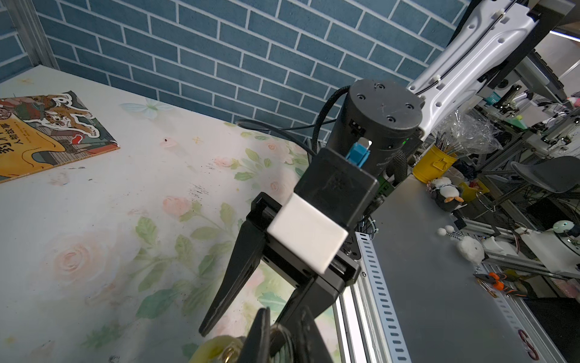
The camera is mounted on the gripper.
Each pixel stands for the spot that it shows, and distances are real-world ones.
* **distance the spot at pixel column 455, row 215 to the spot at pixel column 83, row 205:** 98.4 cm
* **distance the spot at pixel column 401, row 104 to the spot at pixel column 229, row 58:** 50.7 cm
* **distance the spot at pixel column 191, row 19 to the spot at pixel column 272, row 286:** 56.9 cm
